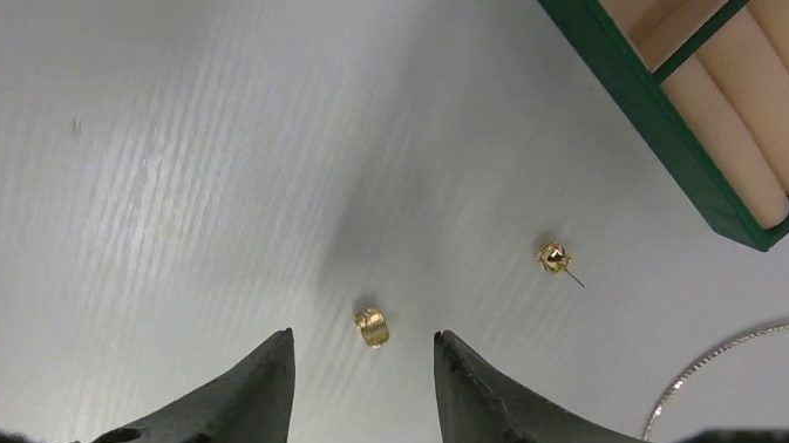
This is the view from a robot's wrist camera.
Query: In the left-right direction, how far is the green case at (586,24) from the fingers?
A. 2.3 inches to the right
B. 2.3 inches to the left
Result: A.
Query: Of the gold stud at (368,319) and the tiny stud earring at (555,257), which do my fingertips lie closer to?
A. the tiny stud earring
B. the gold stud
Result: B.
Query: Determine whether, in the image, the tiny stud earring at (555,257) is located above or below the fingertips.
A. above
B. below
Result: A.
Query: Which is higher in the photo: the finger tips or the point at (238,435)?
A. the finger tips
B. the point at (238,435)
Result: A.
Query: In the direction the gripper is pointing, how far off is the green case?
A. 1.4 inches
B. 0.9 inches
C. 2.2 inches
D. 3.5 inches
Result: C.
